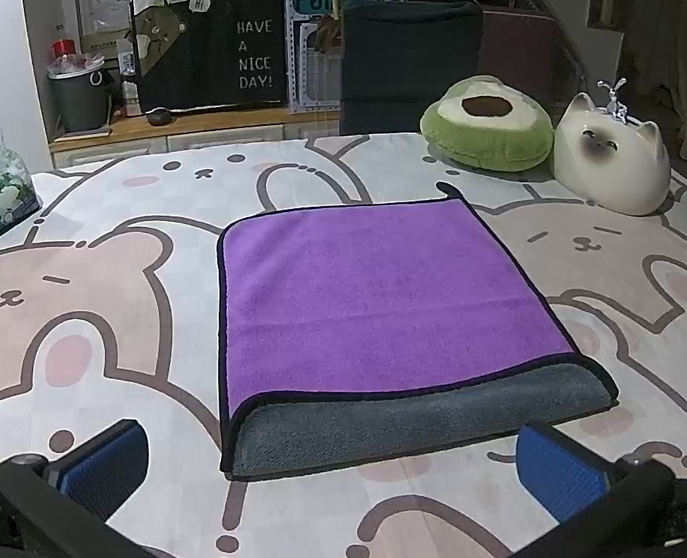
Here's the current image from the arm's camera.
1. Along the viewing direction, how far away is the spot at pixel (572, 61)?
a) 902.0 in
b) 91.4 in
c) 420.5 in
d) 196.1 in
b
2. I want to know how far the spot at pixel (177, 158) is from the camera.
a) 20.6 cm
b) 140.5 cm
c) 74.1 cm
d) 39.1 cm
c
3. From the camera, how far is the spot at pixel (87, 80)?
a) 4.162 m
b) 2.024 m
b
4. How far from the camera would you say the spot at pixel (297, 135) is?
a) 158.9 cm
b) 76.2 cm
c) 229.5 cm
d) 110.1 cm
c
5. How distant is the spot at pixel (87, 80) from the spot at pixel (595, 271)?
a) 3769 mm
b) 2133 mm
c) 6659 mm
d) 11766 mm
b
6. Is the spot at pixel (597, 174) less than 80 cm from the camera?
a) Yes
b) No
a
